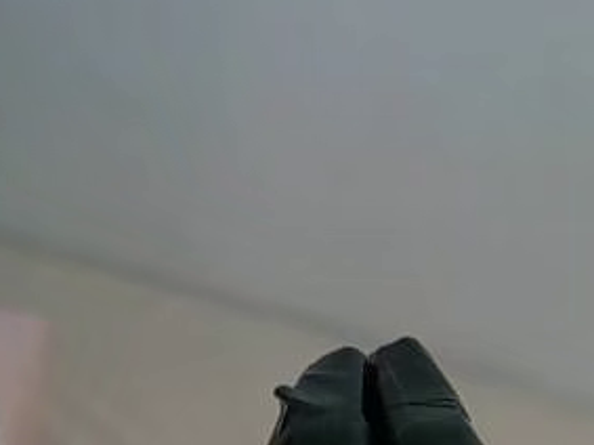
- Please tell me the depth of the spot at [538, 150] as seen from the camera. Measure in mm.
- 820 mm.
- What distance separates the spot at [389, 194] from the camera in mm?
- It's roughly 854 mm from the lens.
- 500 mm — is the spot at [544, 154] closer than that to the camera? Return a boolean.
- False
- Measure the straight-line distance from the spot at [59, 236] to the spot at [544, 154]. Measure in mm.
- I get 511 mm.
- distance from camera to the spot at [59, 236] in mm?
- The depth is 925 mm.
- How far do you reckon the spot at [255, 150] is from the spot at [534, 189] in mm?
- 275 mm
